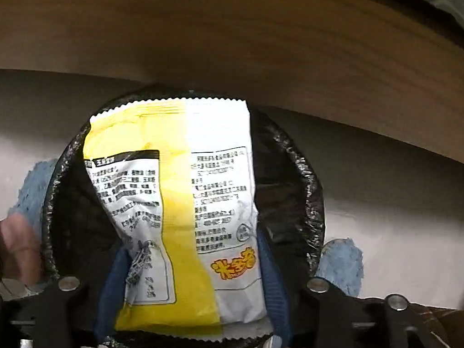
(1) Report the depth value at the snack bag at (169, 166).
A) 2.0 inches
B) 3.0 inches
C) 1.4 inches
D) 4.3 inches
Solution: D
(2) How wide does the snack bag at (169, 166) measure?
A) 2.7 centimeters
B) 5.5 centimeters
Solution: B
